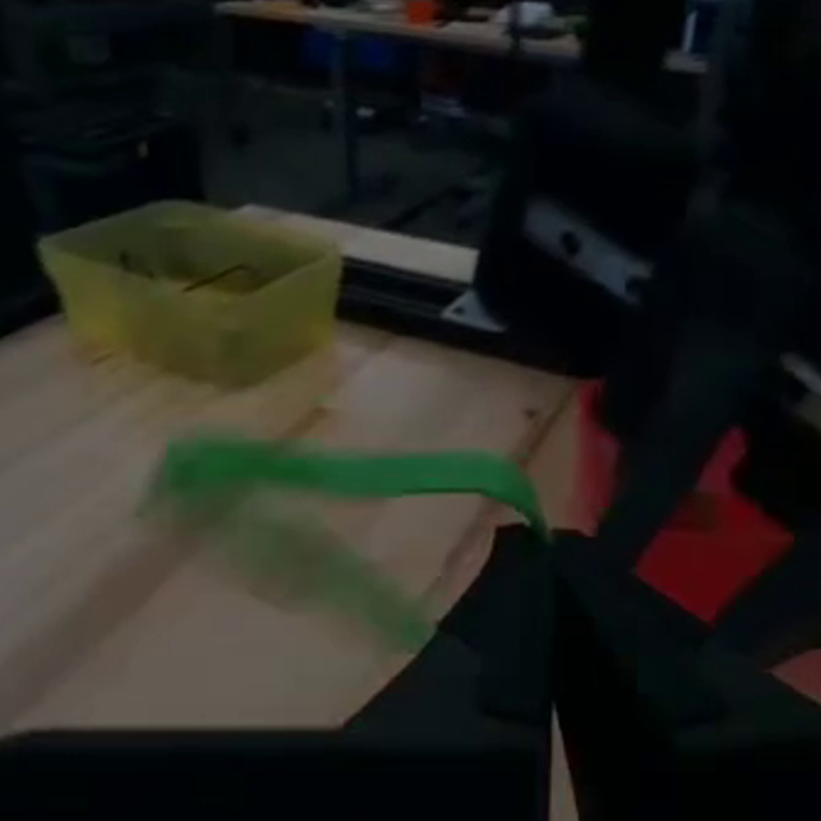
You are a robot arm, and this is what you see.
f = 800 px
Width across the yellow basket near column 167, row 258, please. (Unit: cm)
20.7 cm
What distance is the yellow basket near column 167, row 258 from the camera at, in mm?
643 mm
